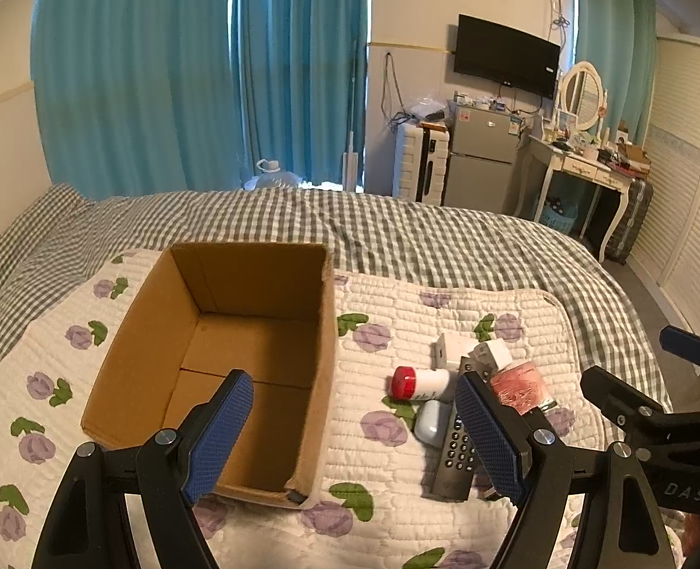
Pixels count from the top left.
Which is further off, pixel (256, 451) or pixel (458, 137)? Answer in a sentence.

Pixel (458, 137) is farther.

Say whether pixel (522, 84) is located less than 90 cm from the camera that shot this. True or false?

false

How far is pixel (198, 370) located from pixel (522, 84)? Tell me briefly.

About 223.6 cm, straight-line.

ok so pixel (146, 151) and pixel (168, 195), which one is further away from the camera in this shot
Tell me briefly.

Pixel (146, 151), by depth.

What depth would a depth sensor at the camera report for pixel (428, 71)? Tell me briefly.

Close to 158.9 cm.

